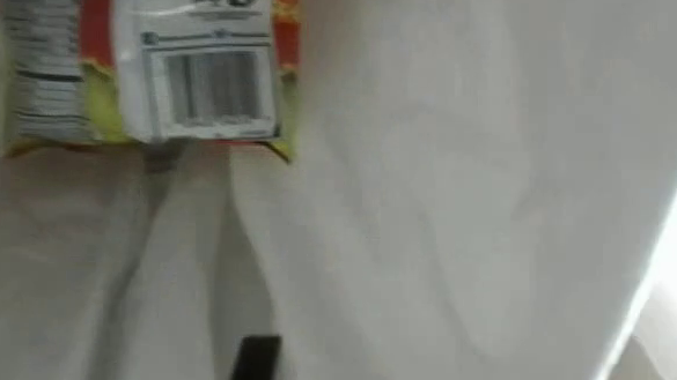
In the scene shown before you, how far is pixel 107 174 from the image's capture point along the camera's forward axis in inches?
13.75

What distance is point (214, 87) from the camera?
12.05 inches

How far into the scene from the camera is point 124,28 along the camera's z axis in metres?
0.301

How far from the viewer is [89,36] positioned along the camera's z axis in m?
0.303

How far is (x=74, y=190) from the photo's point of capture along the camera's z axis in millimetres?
342

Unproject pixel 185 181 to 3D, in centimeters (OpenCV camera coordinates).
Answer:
(-6.3, -0.3, 35.1)

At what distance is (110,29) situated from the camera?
0.301m

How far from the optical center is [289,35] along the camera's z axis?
0.306 meters

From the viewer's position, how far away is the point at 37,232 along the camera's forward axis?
0.328 metres

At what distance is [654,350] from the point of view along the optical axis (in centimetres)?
59.8
